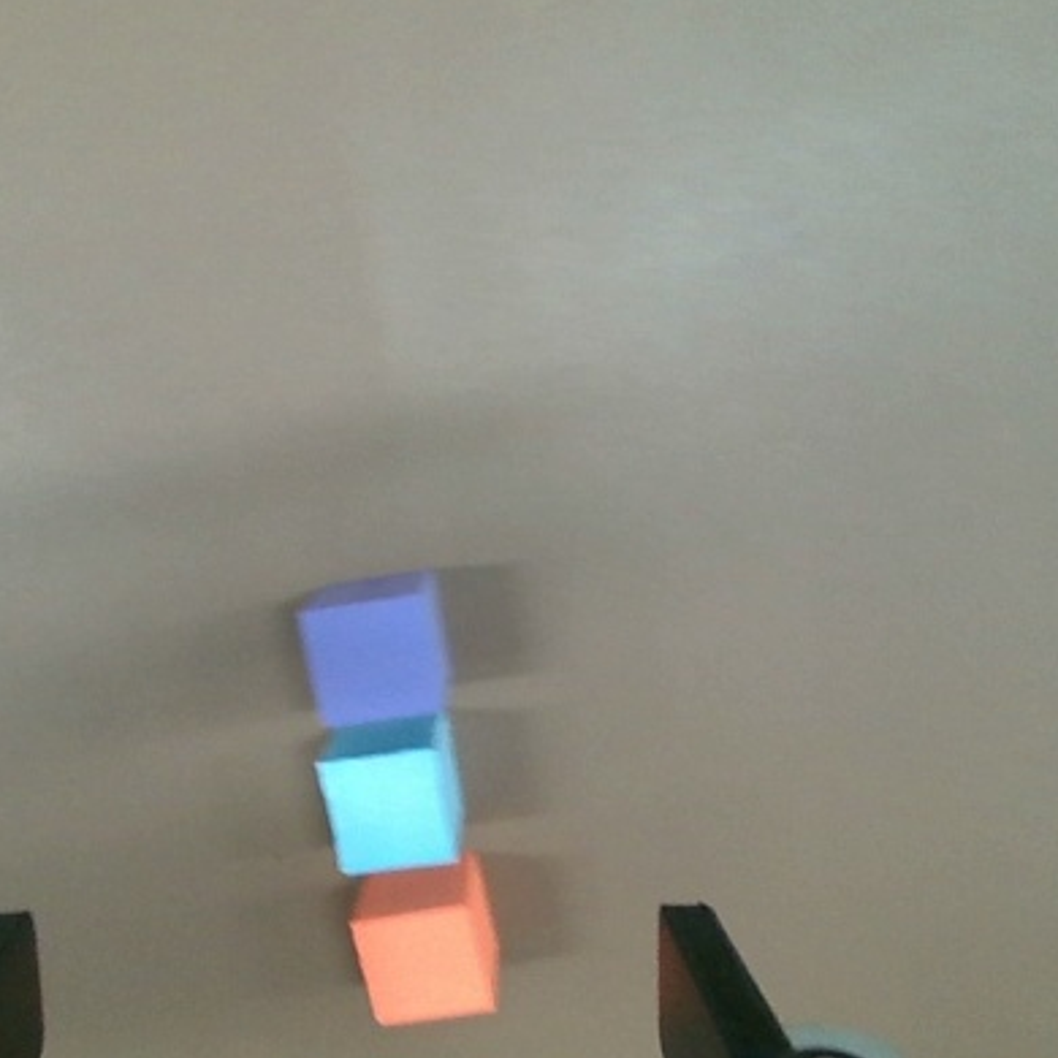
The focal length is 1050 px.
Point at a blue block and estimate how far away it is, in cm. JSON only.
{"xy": [392, 779], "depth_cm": 53.3}
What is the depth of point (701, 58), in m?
0.497
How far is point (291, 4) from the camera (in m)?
0.513
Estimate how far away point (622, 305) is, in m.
0.525
